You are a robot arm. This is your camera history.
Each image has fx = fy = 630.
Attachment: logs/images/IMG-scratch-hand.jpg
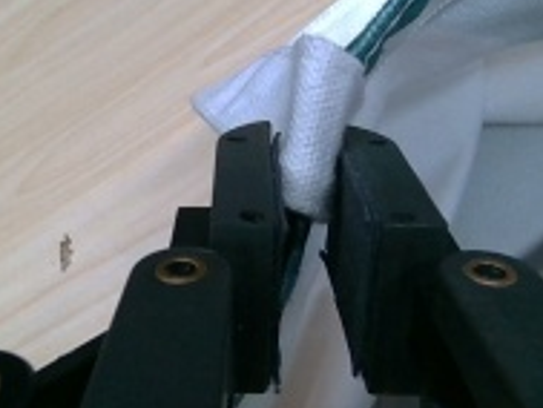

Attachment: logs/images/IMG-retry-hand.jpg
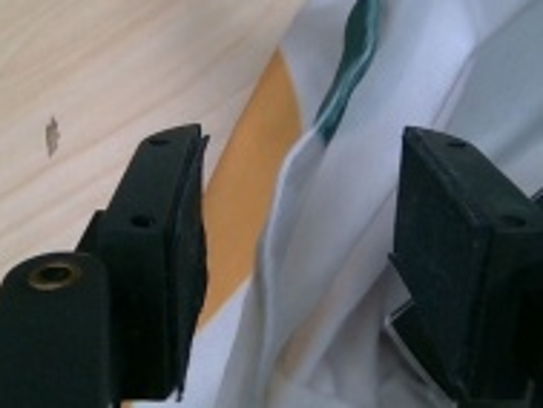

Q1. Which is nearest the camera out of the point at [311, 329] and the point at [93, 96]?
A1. The point at [311, 329], it seems.

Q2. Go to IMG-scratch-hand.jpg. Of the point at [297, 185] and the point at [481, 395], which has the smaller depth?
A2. The point at [481, 395], it seems.

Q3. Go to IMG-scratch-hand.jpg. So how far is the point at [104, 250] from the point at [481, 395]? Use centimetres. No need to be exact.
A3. Best guess: 21 cm.

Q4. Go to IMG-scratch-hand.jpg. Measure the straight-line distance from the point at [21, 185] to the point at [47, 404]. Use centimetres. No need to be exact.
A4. I get 23 cm.

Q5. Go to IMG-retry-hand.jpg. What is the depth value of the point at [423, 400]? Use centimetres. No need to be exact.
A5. That's 19 cm.

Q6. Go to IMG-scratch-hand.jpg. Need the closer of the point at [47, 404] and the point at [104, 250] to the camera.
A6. the point at [47, 404]

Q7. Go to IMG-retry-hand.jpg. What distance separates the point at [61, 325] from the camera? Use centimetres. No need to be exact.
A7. Estimated at 7 cm.

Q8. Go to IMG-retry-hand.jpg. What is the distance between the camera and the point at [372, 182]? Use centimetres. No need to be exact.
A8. The camera is 18 cm from the point at [372, 182].

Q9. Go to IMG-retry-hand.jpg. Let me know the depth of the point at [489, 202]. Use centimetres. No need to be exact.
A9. 9 cm.

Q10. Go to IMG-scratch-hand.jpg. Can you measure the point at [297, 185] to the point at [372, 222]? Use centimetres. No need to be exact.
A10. About 2 cm, straight-line.

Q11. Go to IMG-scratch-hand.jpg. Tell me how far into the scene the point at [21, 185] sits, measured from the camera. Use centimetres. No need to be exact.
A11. It's about 28 cm away.

